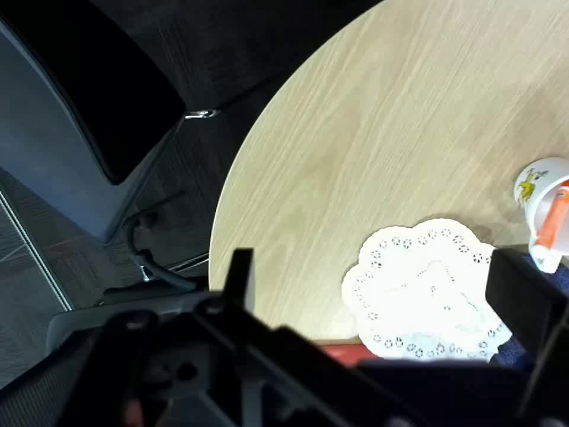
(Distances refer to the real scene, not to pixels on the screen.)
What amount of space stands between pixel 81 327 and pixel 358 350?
581 mm

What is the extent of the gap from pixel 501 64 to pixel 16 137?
903 mm

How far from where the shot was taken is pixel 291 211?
1.948 ft

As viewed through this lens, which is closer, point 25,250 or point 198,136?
point 198,136

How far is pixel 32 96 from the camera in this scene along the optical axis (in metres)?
0.87

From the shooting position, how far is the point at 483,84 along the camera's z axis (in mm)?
496

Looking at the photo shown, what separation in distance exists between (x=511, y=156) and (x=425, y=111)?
0.388 ft

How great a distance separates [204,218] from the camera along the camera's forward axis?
1.49 m

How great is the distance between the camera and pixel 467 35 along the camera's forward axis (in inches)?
18.87

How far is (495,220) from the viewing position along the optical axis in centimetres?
55.6

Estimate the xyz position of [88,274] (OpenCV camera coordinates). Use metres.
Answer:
(-0.731, 0.227, 1.628)

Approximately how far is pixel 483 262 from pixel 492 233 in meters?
0.04

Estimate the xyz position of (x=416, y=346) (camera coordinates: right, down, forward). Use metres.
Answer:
(0.188, 0.190, 0.620)

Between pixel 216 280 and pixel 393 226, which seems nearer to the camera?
pixel 393 226

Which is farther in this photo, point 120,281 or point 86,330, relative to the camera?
point 120,281

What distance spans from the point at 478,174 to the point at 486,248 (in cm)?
9.6

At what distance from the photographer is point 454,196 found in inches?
21.70

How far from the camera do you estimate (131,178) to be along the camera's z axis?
0.91 metres

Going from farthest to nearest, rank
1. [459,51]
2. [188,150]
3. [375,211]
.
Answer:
[188,150], [375,211], [459,51]

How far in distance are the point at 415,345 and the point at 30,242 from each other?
149.7 cm

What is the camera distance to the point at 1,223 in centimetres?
159.7

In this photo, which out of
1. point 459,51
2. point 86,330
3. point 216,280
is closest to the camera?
point 459,51

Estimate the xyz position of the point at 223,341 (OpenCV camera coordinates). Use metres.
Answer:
(-0.014, 0.030, 0.102)
